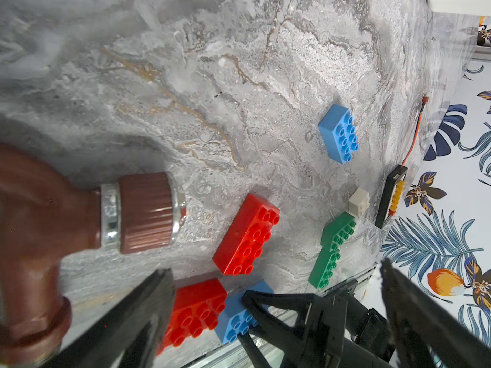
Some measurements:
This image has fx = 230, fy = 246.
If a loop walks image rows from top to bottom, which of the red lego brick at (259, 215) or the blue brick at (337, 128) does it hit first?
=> The blue brick.
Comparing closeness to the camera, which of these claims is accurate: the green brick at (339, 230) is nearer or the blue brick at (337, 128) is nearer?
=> The blue brick is nearer.
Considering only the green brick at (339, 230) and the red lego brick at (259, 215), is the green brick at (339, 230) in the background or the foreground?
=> The background.
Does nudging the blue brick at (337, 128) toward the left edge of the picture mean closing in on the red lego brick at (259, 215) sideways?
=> Yes.
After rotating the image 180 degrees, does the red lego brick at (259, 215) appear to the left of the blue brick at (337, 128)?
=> No.
